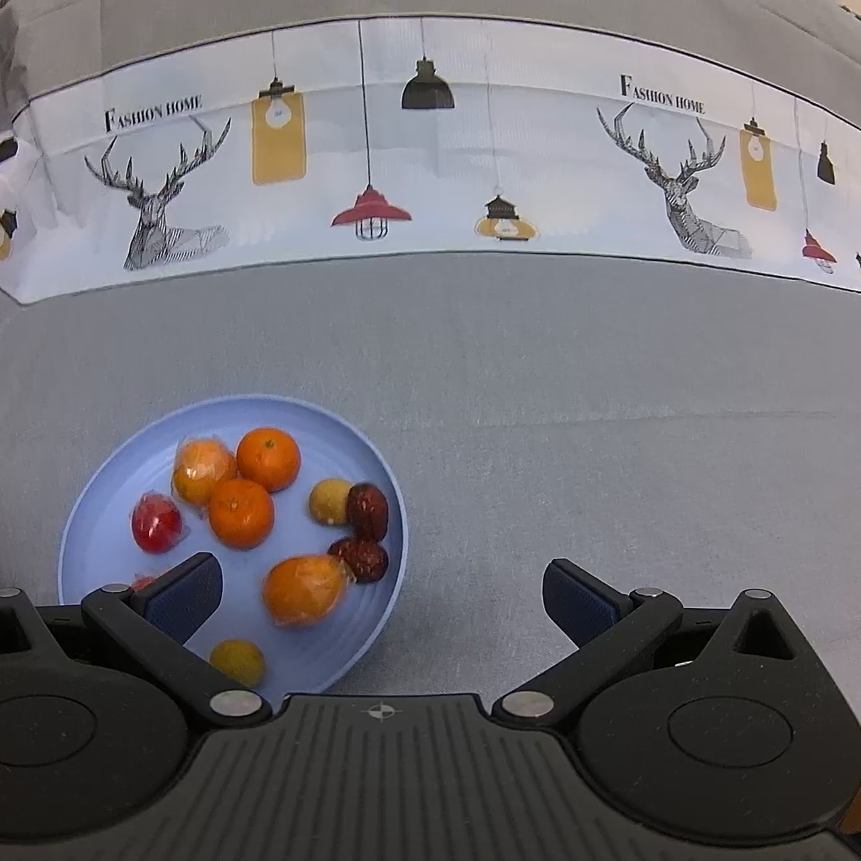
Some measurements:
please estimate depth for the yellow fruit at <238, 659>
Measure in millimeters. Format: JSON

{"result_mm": 208}

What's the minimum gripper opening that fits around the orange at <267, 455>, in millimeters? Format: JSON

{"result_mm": 37}

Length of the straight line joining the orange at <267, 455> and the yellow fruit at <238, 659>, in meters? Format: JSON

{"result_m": 0.112}

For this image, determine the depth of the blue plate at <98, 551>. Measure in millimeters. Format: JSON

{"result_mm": 260}

